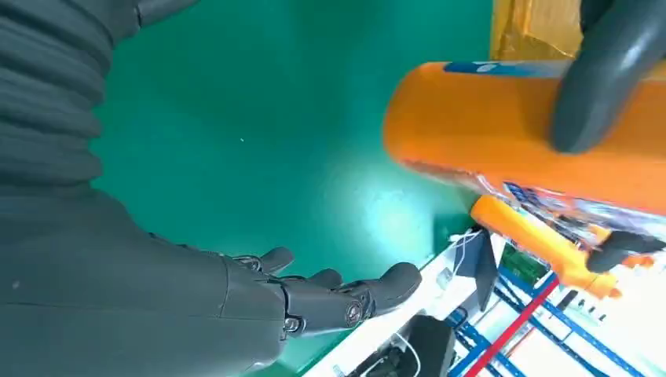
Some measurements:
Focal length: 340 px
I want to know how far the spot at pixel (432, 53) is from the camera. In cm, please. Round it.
The spot at pixel (432, 53) sits about 38 centimeters away.
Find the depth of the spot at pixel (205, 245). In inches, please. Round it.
Depth: 14 inches.
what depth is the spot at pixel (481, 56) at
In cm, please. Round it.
43 centimeters.
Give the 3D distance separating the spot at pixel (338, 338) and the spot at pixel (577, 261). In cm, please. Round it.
I'd say 47 centimeters.
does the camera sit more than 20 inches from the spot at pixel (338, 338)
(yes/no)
yes
